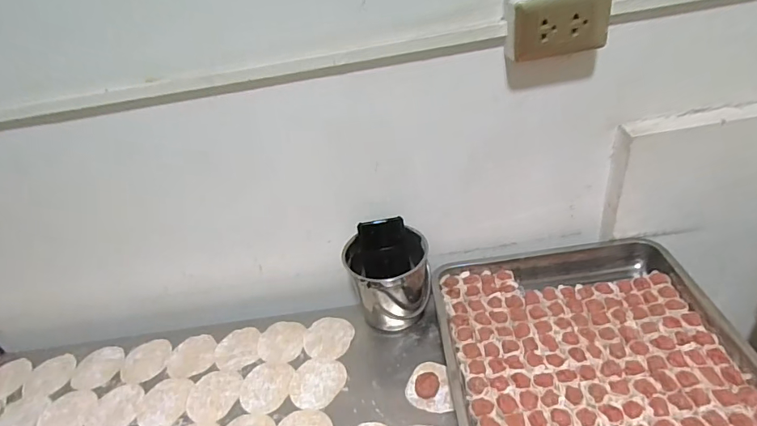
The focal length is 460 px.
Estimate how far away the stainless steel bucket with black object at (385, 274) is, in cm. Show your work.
Edges: (387, 218), (387, 332)
Actual size ~ 18.9 cm
Size in the image = 332 - 218 = 114 px
Depth = focal length * actual size / size in the image = 460 * 18.9 / 114 = 76.3 cm
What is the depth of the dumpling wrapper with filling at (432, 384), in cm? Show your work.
Edges: (429, 361), (429, 412)
Actual size ~ 7.4 cm
Size in the image = 412 - 361 = 51 px
Depth = focal length * actual size / size in the image = 460 * 7.4 / 51 = 66.7 cm
